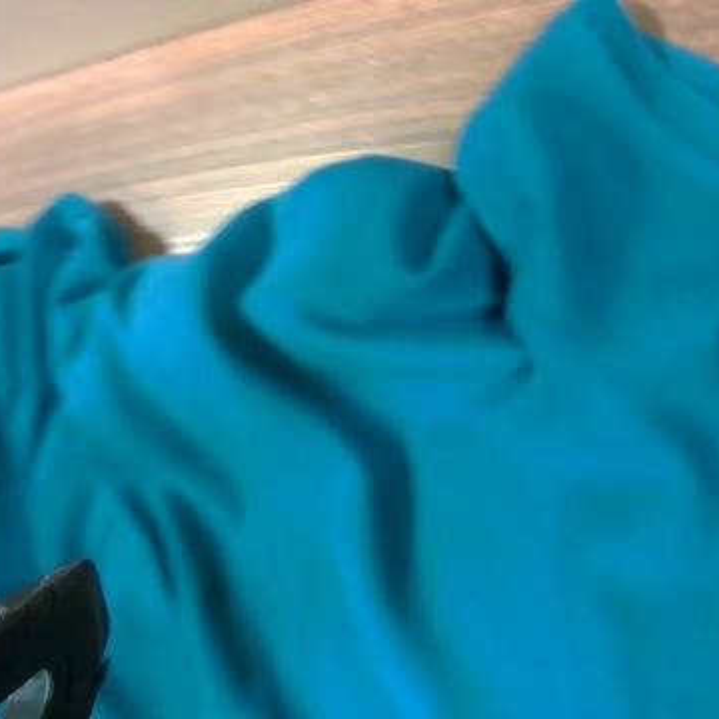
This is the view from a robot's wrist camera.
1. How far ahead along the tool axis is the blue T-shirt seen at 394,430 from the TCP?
Still 0.187 m.
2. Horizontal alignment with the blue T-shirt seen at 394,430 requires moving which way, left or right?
The answer is left.
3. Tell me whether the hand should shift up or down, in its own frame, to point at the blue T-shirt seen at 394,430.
It's down.
